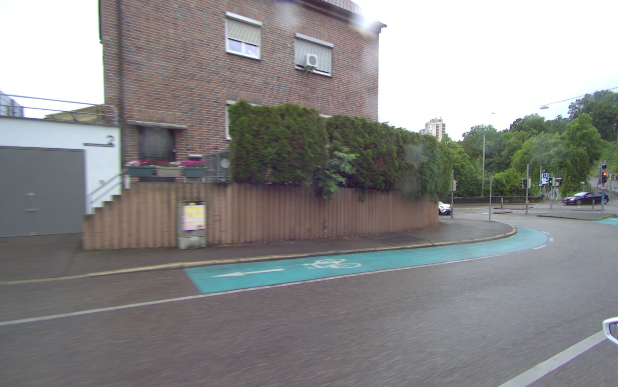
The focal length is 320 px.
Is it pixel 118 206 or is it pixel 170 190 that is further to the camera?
pixel 170 190

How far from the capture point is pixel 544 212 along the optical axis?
28.0 metres

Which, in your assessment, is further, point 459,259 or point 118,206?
point 459,259

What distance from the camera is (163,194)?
7.72m

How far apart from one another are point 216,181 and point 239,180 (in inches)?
44.9

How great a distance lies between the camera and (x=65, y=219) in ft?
27.4

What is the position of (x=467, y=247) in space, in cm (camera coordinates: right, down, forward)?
(492, 156, 997)

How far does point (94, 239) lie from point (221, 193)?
2.98 meters

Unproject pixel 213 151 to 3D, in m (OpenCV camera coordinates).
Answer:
(-3.07, -1.33, 10.00)

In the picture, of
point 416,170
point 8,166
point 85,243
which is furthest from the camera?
point 416,170

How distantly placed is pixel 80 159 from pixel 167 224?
10.3 feet

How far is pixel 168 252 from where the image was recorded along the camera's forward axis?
293 inches

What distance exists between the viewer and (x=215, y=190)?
27.6 ft

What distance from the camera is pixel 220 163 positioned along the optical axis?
10186 millimetres

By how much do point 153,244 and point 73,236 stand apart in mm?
2198

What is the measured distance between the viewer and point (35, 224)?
26.5 feet

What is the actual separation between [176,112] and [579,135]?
5894 cm

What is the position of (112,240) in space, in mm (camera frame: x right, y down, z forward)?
(-4524, 967, 7192)

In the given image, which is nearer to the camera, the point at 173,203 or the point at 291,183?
the point at 173,203

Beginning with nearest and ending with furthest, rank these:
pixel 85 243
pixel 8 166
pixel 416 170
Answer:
pixel 85 243 < pixel 8 166 < pixel 416 170

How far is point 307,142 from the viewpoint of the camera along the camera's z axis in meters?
9.02

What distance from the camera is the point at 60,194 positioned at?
8.28m

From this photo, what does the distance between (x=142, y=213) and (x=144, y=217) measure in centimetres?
12
